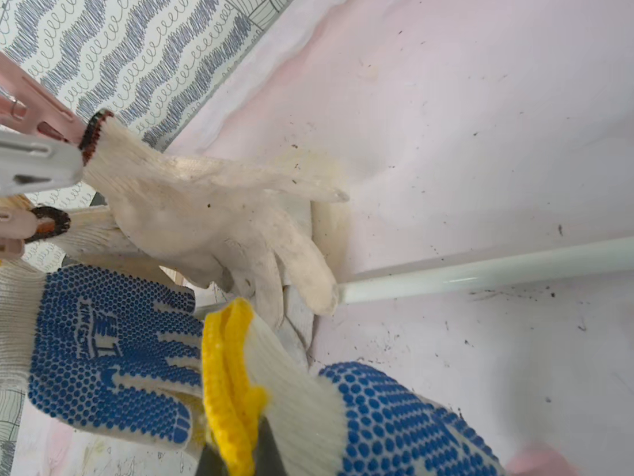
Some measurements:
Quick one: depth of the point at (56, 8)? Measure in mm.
408
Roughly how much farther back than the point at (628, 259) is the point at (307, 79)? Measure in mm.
186
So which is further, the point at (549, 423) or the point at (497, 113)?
point at (497, 113)
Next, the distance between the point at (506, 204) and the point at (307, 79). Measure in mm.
229
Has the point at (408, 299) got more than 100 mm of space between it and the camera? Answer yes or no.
Yes
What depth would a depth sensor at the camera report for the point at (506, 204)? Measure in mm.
245
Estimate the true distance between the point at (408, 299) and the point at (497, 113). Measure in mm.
119
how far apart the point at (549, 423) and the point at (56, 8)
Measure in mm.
578
